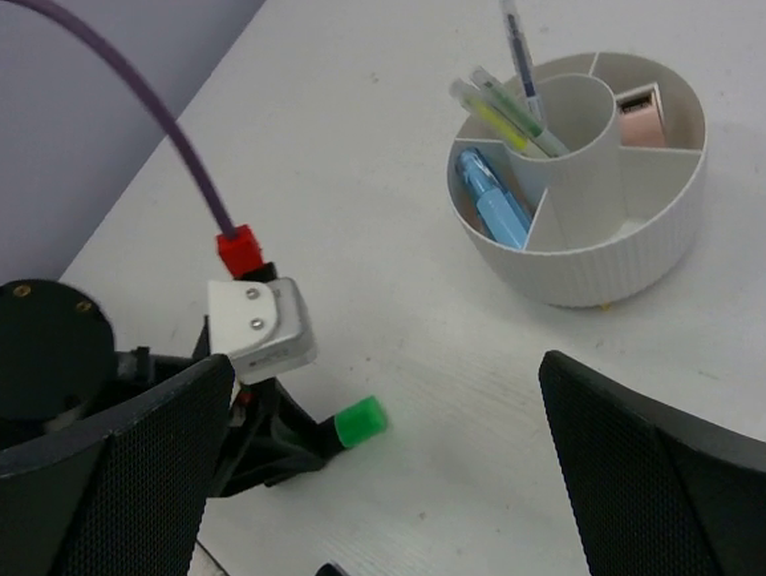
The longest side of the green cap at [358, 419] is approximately 4 cm.
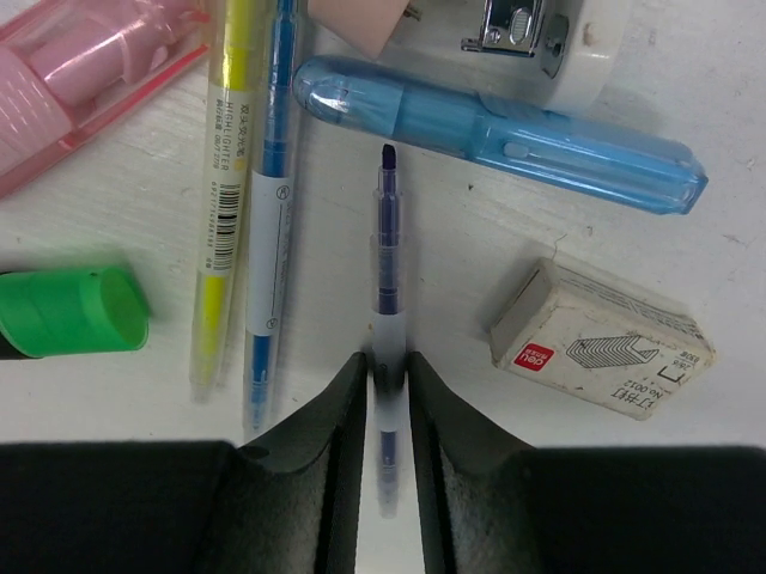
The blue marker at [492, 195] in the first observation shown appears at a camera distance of 33 cm.
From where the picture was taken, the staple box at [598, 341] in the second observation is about 12 cm away.
